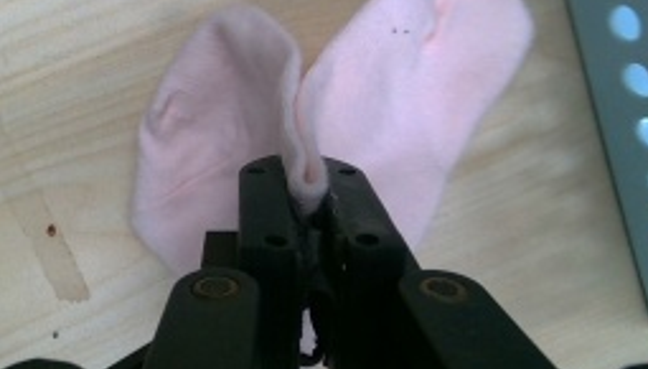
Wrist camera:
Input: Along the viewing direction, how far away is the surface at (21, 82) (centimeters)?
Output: About 13.9 cm.
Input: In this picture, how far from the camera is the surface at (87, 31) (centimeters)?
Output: About 14.0 cm.
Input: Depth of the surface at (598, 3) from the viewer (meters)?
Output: About 0.153 m.
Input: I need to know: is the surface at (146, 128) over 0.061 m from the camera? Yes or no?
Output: Yes.
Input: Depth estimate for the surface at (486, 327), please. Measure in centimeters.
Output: About 7.0 cm.
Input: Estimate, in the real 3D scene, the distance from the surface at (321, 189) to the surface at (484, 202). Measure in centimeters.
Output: About 8.7 cm.
